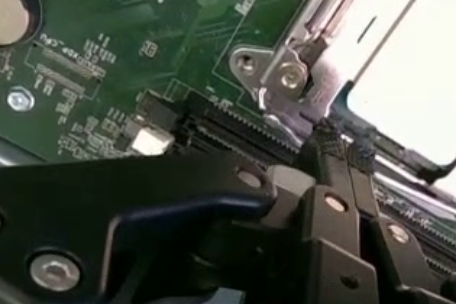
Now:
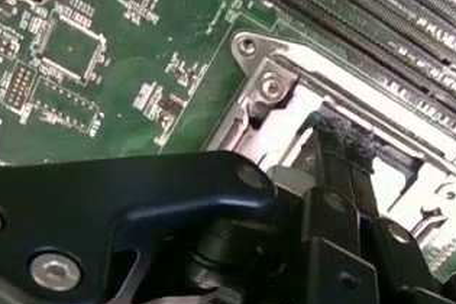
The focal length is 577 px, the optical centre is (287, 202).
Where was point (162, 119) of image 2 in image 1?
out of view
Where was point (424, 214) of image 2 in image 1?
out of view
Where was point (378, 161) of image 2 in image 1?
out of view
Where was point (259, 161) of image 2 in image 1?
[366, 28]
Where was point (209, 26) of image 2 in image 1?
out of view
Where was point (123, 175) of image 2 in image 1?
on the gripper
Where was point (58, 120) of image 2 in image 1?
out of view
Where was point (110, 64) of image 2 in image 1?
out of view
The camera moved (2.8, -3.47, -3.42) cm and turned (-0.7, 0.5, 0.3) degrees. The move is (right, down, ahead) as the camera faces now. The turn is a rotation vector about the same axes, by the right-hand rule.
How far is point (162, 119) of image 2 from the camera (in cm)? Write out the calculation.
In image 1: out of view, so can't triangulate
Depth ≈ 18.6 cm
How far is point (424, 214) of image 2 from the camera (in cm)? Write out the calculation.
In image 1: out of view, so can't triangulate
Depth ≈ 19.9 cm
